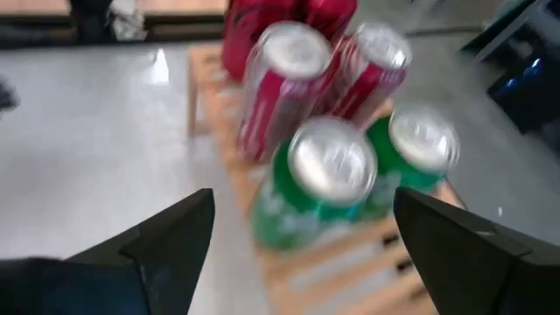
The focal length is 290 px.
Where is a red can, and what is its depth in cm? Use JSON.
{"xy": [329, 13], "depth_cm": 26.2}
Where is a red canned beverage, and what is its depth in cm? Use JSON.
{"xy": [284, 81], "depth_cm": 19.6}
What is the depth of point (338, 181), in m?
0.158
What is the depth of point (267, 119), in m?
0.224
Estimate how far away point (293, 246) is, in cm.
23.0
